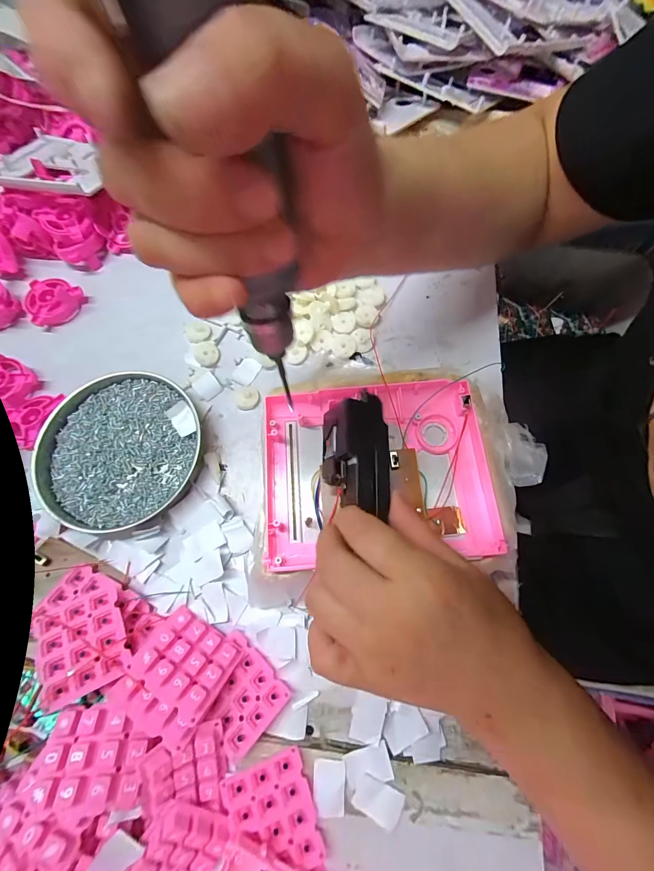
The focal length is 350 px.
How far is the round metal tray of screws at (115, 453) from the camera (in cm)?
30.4
